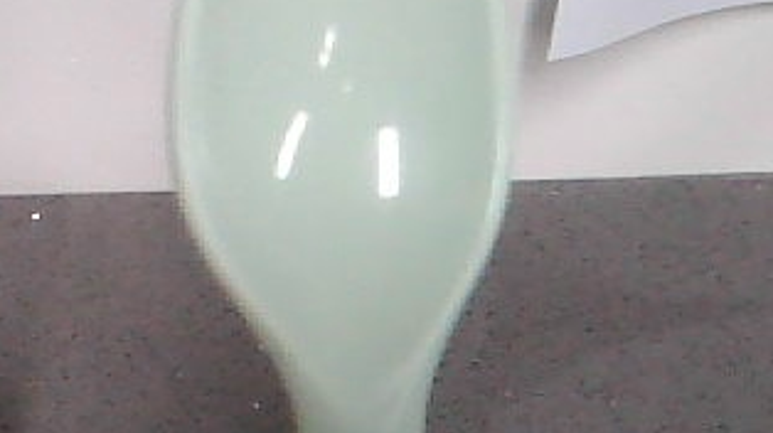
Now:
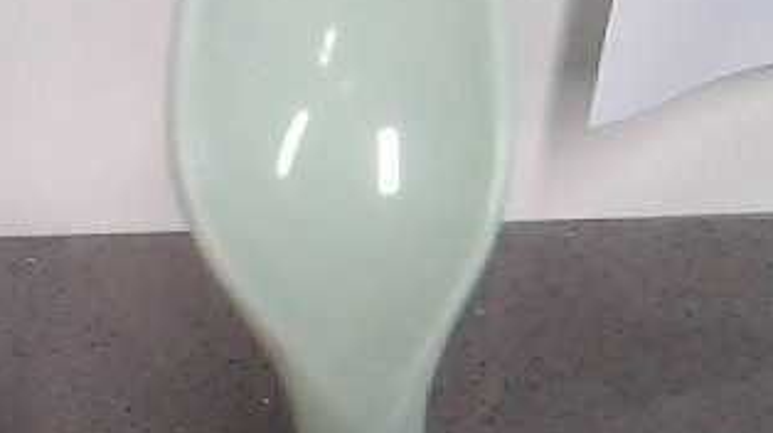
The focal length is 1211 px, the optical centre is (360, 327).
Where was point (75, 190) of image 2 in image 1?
[76, 149]
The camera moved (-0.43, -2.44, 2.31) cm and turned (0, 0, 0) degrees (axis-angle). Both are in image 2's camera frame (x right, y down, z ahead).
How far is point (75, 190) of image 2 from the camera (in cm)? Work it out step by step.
Same point in image 1: (76, 149)
Lens distortion: small
Corrected for the turn = (76, 149) rotated by (0, 0, 0) degrees = (76, 149)
Disparity in y = 149 - 190 = -41 px
Pixels from centre = 149 - 327 = -178 px
Depth = (focal length * move down - pixels from centre * move ahead) / disparity = (1211 * (-2.44) - (-178) * 2.31) / (-41) = (-2954.84 - (-411.18)) / (-41) = -2543.66 / (-41) = 62.0 cm
